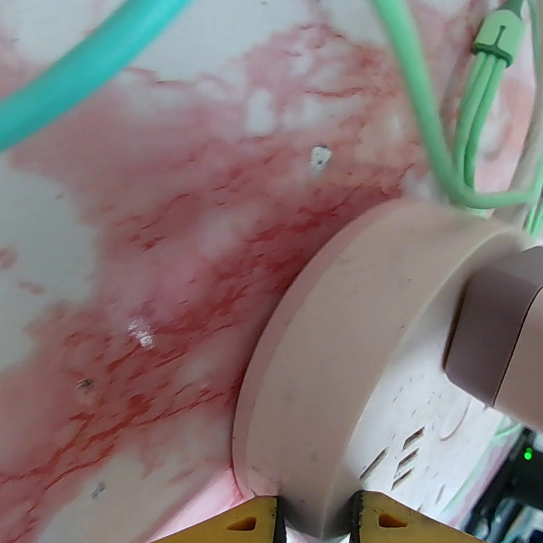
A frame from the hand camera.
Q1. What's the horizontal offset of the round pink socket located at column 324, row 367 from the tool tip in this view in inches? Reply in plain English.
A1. Best guess: 0.3 inches to the right.

